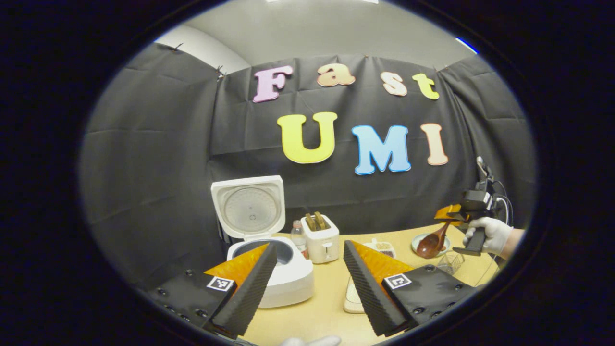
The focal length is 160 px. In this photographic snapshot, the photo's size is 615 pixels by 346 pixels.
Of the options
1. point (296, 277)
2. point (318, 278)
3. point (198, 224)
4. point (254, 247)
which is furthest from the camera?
point (198, 224)

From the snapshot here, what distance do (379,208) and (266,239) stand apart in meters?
0.68

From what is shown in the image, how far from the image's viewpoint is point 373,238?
2.281ft

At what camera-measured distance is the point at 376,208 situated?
85.6 centimetres

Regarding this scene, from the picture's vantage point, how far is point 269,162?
0.91 m

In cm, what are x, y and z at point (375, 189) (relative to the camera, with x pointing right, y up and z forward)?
(39.7, -9.7, 84.6)

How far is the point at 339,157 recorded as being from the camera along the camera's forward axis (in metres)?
0.86

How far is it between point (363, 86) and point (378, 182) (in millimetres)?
714

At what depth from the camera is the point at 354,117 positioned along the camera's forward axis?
832mm

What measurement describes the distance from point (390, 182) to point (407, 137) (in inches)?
13.48

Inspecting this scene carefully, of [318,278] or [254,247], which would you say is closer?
[318,278]

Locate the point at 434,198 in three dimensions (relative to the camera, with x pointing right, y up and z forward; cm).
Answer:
(86.0, -18.2, 77.4)

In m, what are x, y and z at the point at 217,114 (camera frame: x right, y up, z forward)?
(-0.700, 0.531, 0.943)

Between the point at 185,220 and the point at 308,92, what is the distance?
120.0 centimetres

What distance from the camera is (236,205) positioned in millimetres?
505

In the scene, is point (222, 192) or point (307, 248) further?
point (307, 248)

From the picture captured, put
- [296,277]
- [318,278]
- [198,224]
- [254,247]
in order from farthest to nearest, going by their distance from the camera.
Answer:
1. [198,224]
2. [254,247]
3. [318,278]
4. [296,277]

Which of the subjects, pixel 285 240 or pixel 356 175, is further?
pixel 356 175

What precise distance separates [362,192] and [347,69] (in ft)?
3.18

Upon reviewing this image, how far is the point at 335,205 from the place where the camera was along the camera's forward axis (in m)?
0.89

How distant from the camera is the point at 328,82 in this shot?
85.0 cm

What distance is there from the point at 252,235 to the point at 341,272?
0.40 m

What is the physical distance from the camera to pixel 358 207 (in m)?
0.87
